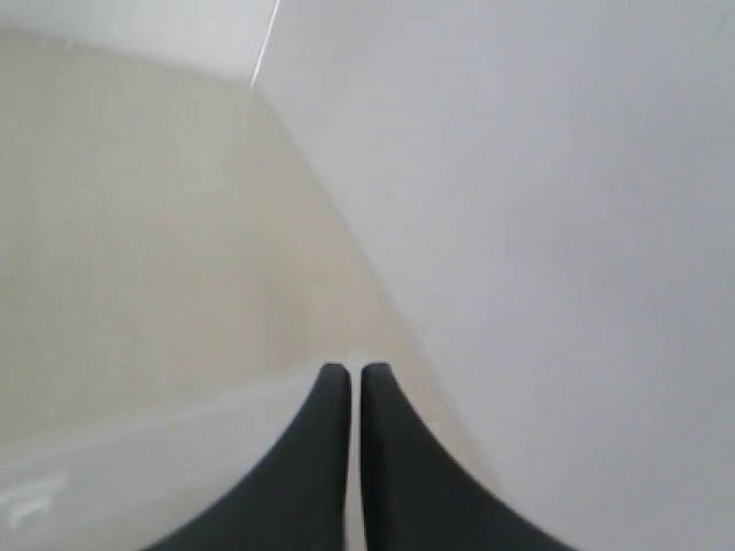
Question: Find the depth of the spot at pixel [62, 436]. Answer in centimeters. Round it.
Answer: I'd estimate 29 centimeters.

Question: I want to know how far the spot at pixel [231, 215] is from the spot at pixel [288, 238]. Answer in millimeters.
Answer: I'd say 56 millimeters.

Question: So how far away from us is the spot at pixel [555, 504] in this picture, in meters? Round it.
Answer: About 0.38 meters.

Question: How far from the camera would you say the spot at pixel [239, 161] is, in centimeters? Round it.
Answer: It's about 61 centimeters away.

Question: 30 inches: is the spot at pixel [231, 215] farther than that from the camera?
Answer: no

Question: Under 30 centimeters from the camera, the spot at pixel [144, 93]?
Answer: no

